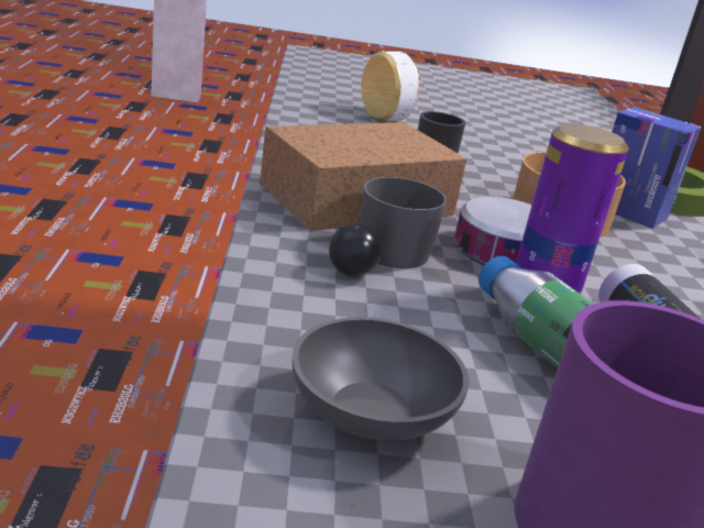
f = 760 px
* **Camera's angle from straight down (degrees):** 63
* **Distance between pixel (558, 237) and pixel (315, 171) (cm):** 20.2
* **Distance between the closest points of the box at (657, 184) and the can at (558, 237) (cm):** 21.4
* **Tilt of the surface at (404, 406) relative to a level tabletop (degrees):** 1
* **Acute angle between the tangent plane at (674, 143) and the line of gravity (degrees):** 0
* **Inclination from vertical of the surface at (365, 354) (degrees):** 46
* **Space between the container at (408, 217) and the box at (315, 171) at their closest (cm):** 1.9
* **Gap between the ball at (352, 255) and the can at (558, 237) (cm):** 10.3
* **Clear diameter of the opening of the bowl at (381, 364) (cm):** 9.2
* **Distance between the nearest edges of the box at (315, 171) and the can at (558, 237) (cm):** 12.6
